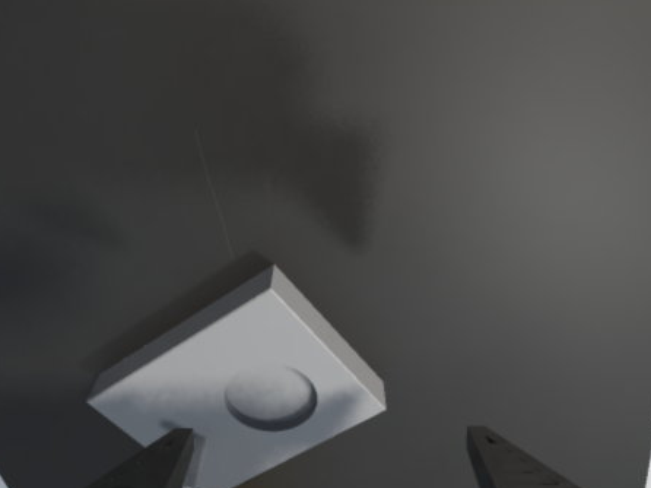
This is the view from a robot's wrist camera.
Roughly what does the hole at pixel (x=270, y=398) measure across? about 3.2 centimetres
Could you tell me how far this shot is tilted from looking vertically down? about 32°
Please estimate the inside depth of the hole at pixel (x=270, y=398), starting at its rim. about 0.4 centimetres
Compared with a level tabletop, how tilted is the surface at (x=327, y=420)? about 0°
